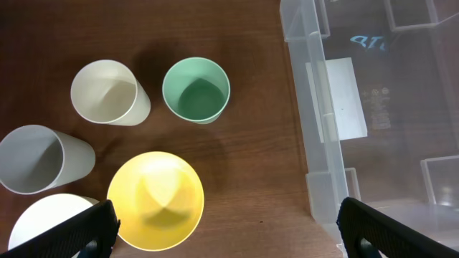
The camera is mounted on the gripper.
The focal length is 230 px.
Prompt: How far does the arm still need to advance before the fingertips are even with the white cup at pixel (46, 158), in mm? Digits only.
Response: 194

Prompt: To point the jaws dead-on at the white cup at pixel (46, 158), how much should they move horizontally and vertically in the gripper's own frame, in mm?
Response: left: 251 and down: 102

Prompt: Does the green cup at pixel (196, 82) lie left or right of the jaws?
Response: left

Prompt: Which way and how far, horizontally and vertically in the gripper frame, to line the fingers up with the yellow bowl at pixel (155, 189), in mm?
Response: left: 107 and down: 150

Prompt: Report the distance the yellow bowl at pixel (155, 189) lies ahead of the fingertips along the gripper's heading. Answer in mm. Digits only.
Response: 189

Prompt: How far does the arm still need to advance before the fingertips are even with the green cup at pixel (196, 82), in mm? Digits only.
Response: 260

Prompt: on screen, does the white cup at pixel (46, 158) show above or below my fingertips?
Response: above

